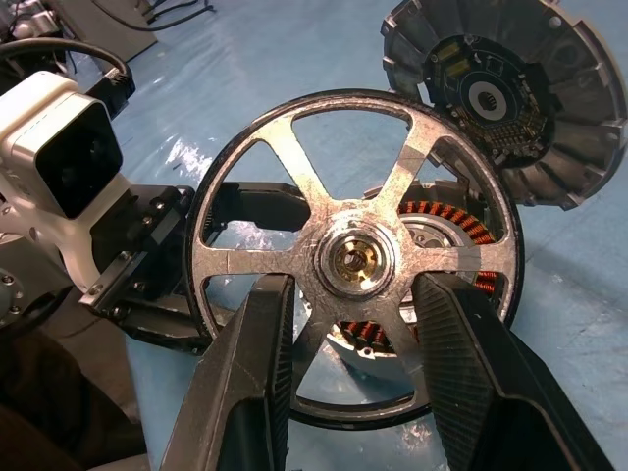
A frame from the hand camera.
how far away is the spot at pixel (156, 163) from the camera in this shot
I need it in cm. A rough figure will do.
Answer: 39 cm
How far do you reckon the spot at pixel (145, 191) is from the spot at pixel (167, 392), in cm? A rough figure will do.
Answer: 11 cm
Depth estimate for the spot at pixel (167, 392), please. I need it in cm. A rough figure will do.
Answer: 21 cm
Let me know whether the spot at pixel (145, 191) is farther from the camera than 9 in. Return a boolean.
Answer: false
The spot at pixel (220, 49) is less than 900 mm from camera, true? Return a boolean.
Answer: true
